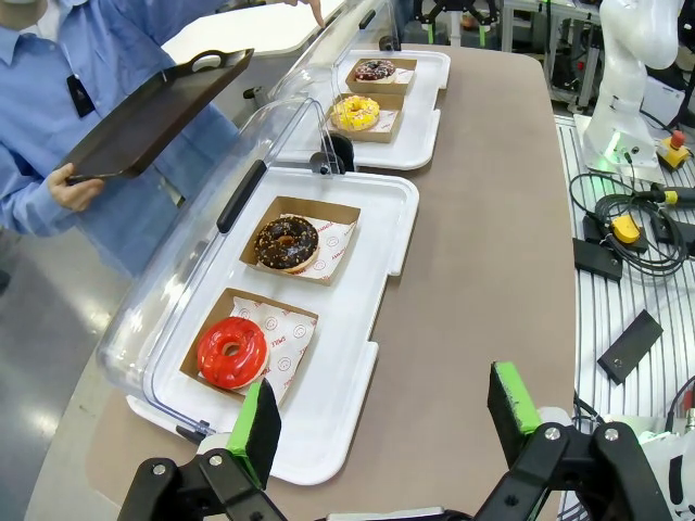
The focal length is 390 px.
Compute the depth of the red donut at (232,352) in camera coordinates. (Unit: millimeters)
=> 462mm
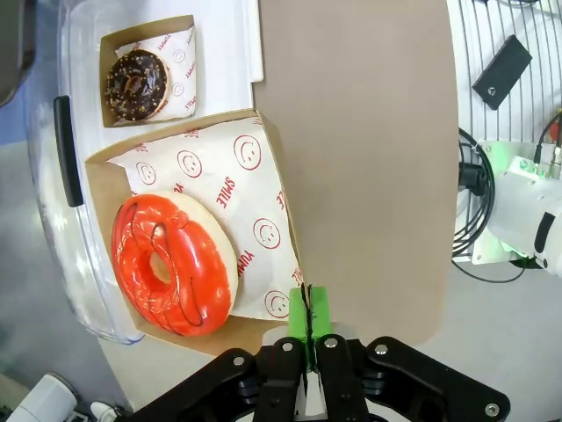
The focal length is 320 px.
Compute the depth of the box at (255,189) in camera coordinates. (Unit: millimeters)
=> 161mm
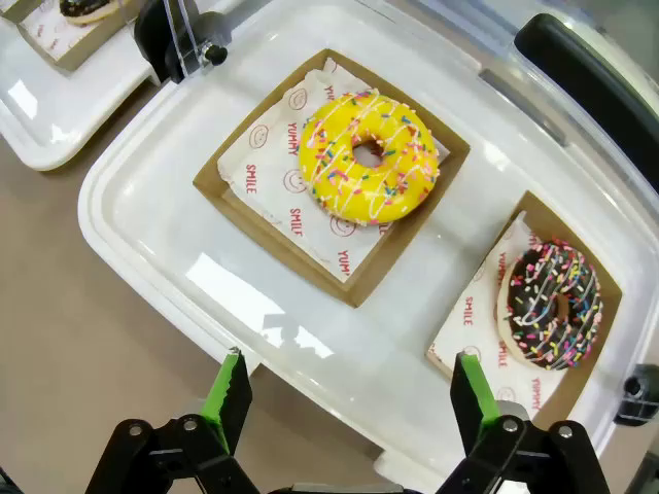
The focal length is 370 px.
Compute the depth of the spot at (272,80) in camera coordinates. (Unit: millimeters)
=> 266mm
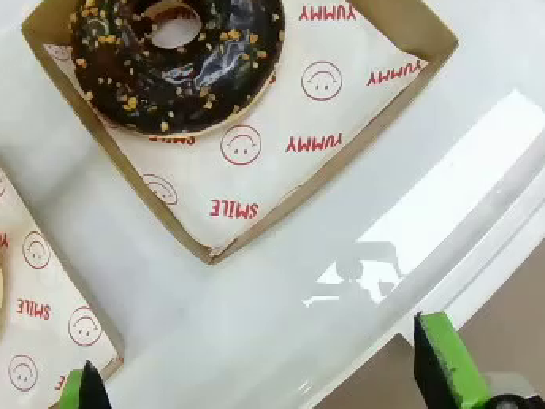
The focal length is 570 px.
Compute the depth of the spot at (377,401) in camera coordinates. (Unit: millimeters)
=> 241mm
